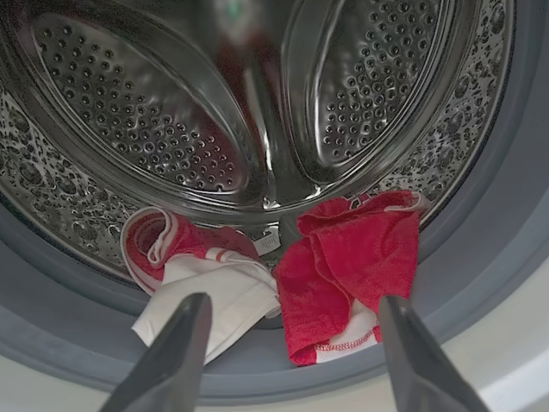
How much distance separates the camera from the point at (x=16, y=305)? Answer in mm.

around 201 millimetres

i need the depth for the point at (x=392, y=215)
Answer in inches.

around 10.8 inches

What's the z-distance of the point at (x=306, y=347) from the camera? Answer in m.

around 0.237 metres

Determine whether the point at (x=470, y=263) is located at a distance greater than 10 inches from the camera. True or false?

false

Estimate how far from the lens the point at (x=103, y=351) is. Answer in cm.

around 21.7 centimetres

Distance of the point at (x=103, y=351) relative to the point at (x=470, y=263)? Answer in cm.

around 19.9 centimetres

